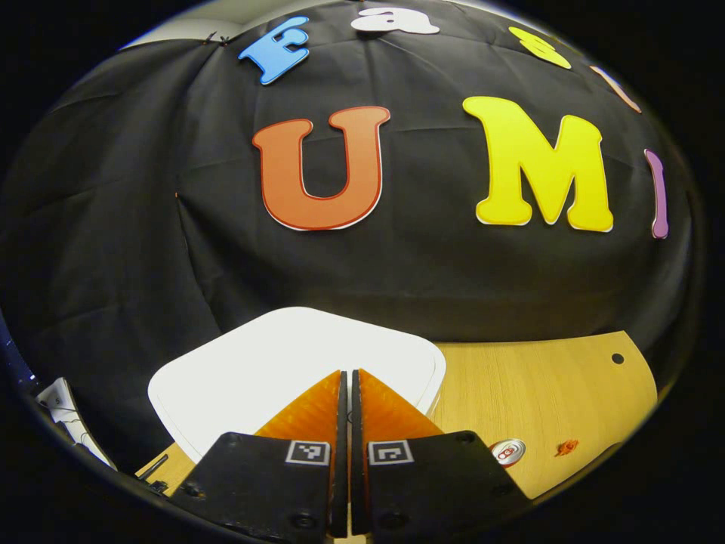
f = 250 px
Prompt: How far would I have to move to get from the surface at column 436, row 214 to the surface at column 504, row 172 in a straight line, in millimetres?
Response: Around 160 millimetres.

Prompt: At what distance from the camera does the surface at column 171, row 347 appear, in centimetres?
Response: Estimated at 49.1 centimetres.

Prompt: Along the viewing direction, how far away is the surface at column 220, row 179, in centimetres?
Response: It's 46.5 centimetres away.

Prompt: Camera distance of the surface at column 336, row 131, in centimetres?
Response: Approximately 39.5 centimetres.

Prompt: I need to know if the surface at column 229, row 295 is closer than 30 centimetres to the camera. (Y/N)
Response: N

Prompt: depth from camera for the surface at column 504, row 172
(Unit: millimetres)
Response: That's 338 millimetres.

